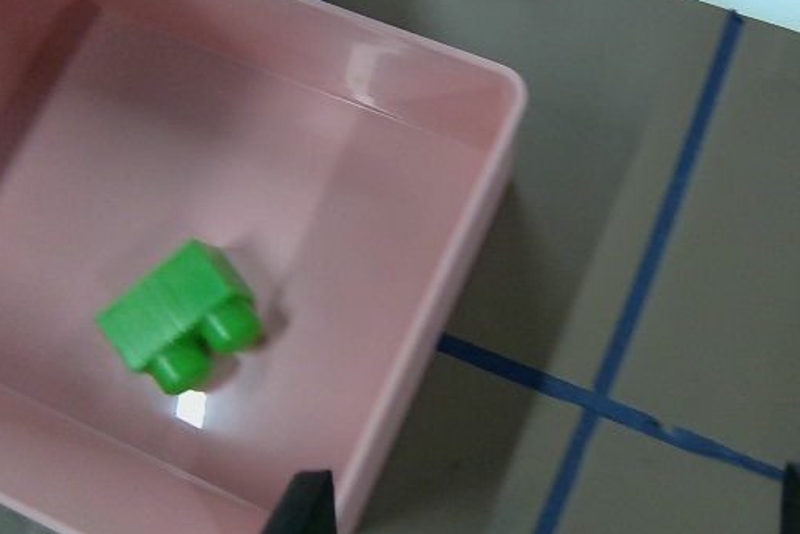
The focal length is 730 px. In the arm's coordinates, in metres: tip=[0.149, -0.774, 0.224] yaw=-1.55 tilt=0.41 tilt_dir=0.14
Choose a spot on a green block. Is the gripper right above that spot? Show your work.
Green block: pixel (193, 305)
Spot straight below the gripper: (551, 460)
Gap right in the picture ≈ -0.174 m
Gap up in the picture ≈ 0.078 m
Picture right, in the arm's axes = (cos(yaw), sin(yaw)) = (cos(-1.55), sin(-1.55)) = (0.021, -1.000)
Picture up, in the arm's axes = (-sin(yaw), cos(yaw)) = (1.000, 0.021)
Move = gap right × picture right + gap up × picture up = -0.174 × (0.021, -1.000) + 0.078 × (1.000, 0.021) = (0.074, 0.176) m
Goal = tip + move = (0.149, -0.774) + (0.074, 0.176) = (0.223, -0.598) m
Distance to move = √(0.074² + 0.176²) = 0.191 m
Lined up (within 0.02 m)? 0.191 ≥ 0.02, so no
